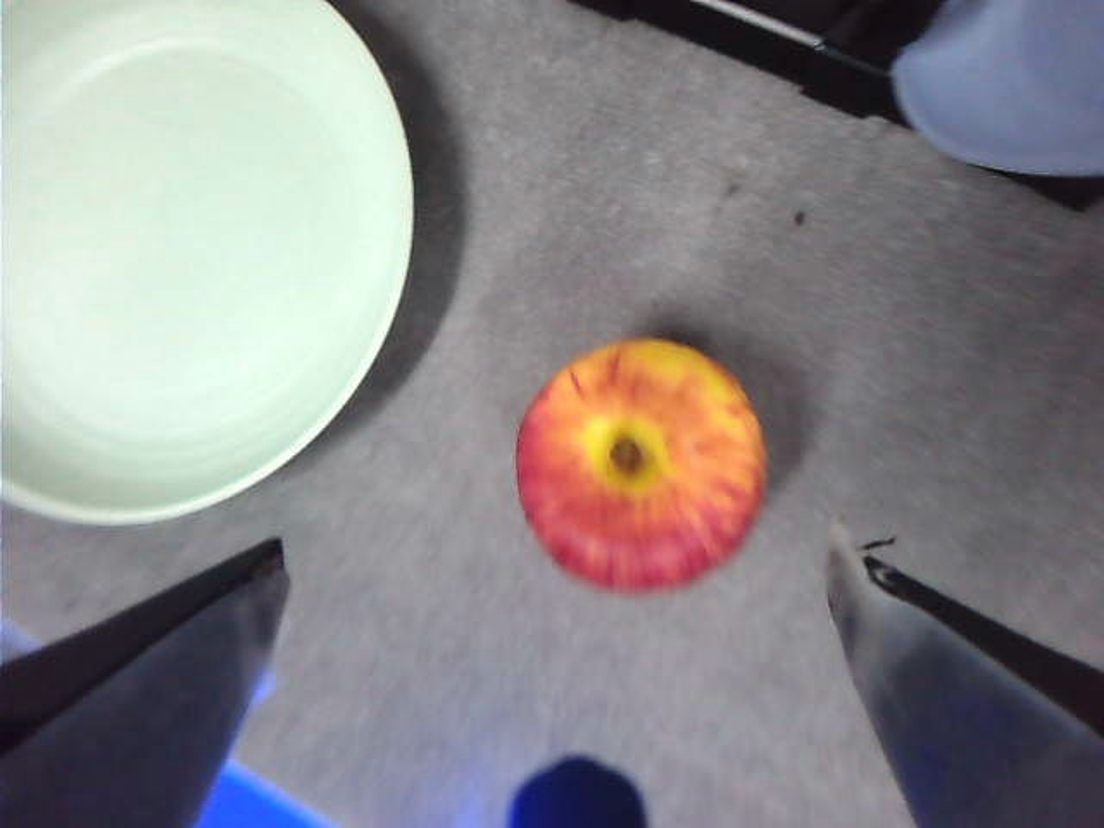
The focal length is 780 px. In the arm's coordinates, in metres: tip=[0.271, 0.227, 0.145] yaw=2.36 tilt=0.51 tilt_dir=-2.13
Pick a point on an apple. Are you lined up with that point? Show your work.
Apple: pixel (642, 459)
Spot straight below the gripper: (594, 543)
Error right in the picture ≈ 0.012 m
Error up in the picture ≈ 0.022 m
Picture right, in the arm's axes = (cos(yaw), sin(yaw)) = (cos(2.36), sin(2.36)) = (-0.710, 0.704)
Picture up, in the arm's axes = (-sin(yaw), cos(yaw)) = (-0.704, -0.710)
Move = error right · picture right + error up · picture up = 0.012 · (-0.710, 0.704) + 0.022 · (-0.704, -0.710) = (-0.024, -0.007) m
Goal = tip + move = (0.271, 0.227) + (-0.024, -0.007) = (0.247, 0.220) m
Distance to move = √((-0.024)² + (-0.007)²) = 0.025 m
Lined up (within 0.02 m)? 0.025 ≥ 0.02, so no
